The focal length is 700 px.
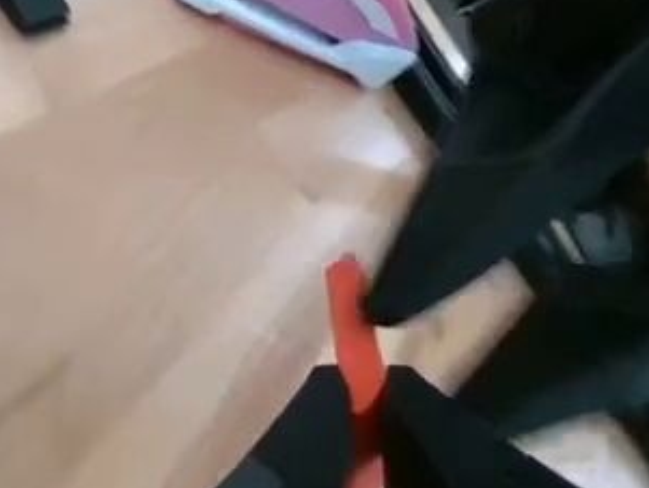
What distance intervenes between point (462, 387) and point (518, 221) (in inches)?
1.37

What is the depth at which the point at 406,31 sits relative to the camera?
41.1 centimetres

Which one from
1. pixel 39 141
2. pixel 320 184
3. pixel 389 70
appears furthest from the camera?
pixel 389 70

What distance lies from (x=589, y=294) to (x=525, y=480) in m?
0.094

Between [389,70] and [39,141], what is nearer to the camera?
[39,141]

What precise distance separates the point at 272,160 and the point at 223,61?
0.177 ft

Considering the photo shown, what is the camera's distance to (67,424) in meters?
0.194

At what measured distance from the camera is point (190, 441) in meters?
0.224

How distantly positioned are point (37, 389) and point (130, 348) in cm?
3.6

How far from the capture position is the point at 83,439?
0.642 feet

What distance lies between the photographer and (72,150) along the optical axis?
0.787ft

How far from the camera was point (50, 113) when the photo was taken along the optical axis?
9.46 inches

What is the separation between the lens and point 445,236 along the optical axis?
11.7 centimetres

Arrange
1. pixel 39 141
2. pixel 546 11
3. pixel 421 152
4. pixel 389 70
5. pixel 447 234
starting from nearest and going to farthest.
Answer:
pixel 447 234, pixel 546 11, pixel 39 141, pixel 389 70, pixel 421 152

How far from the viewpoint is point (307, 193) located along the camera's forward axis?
34.5 centimetres

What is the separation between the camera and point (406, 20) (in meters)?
0.406

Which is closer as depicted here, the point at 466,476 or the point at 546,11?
the point at 466,476

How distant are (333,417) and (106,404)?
14.2 cm

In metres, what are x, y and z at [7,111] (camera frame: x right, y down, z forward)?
(-0.104, -0.043, 0.226)

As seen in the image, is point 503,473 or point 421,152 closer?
point 503,473

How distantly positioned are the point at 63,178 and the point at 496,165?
160 mm

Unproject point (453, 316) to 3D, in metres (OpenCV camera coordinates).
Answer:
(0.075, 0.042, 0.411)

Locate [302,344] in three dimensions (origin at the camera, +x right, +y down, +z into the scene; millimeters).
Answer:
(-9, 42, 291)
